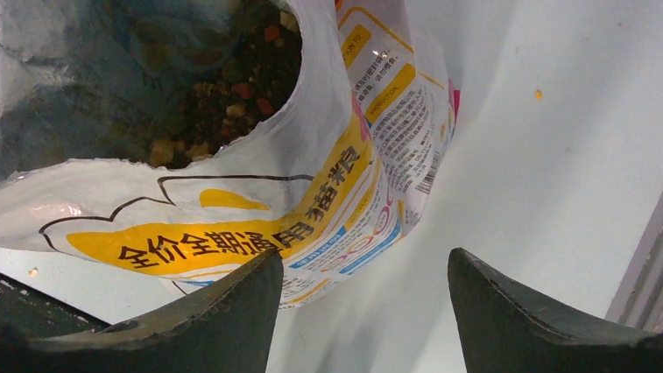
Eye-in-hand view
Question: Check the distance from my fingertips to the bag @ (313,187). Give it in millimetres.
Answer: 33 mm

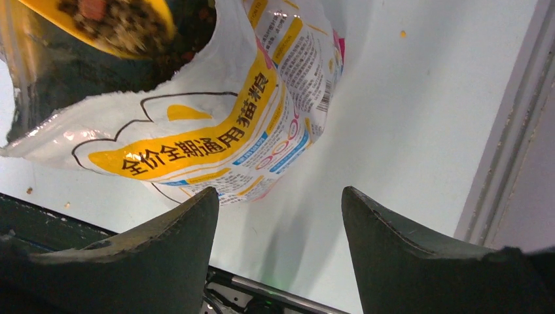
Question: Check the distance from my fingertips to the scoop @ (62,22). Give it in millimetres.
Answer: 175 mm

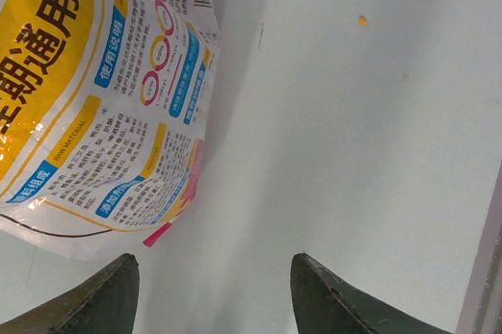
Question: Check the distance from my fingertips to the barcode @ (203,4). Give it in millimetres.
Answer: 202 mm

